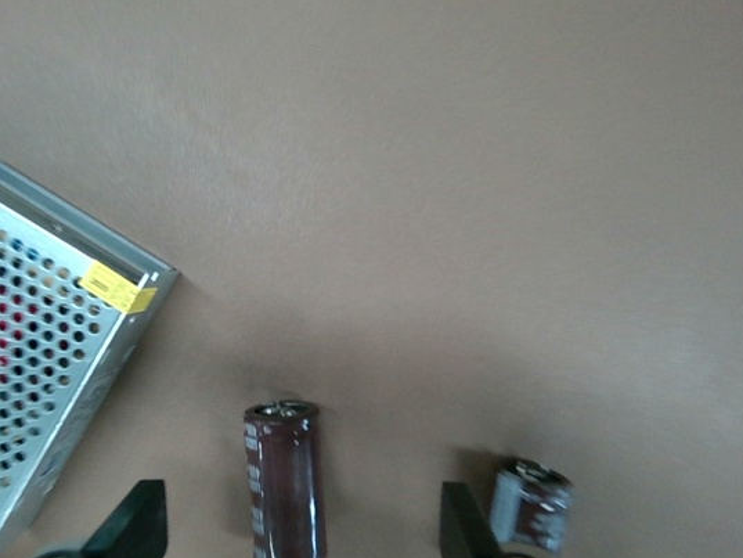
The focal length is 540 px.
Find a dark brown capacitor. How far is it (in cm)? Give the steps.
Pixel: (281, 432)
Endpoints: (251, 490), (321, 485)
Span in pixels = √((321 - 251)² + (490 - 485)²) = 70 px
Real span ≈ 2.7 cm
Distance from the camera = focal length · real span / span in pixels = 540 · 2.7 / 70 = 20.8 cm
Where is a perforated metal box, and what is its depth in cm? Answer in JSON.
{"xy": [22, 302], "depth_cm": 18.3}
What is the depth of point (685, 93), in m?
0.215
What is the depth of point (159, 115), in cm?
21.3
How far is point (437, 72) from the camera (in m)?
0.213
